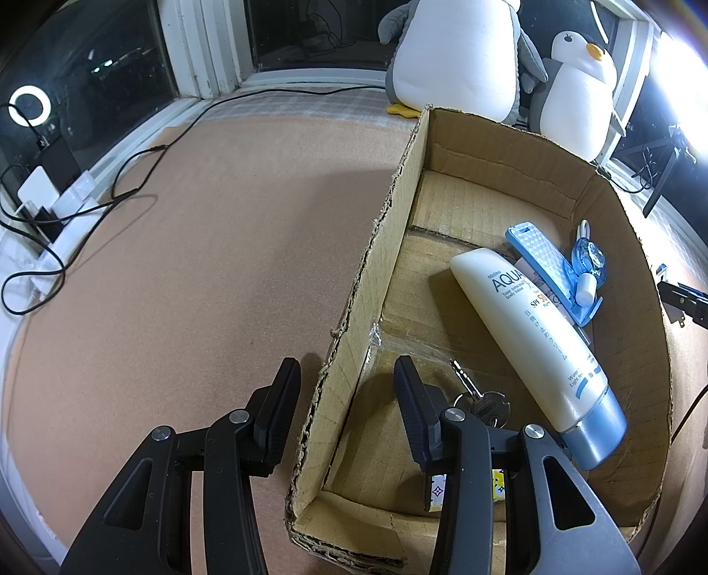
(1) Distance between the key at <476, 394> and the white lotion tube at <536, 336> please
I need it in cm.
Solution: My estimate is 4.0 cm.
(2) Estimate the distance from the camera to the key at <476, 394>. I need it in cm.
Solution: About 11.4 cm.
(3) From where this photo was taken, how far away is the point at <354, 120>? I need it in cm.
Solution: I'd estimate 27.7 cm.
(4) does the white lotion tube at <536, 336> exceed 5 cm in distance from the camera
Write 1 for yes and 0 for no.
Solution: 1
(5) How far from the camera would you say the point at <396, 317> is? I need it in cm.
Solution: Estimated at 14.4 cm.
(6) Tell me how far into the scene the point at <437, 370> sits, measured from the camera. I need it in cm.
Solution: Roughly 12.7 cm from the viewpoint.
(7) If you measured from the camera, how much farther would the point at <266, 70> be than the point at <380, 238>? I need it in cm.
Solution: It's 27.4 cm farther away.
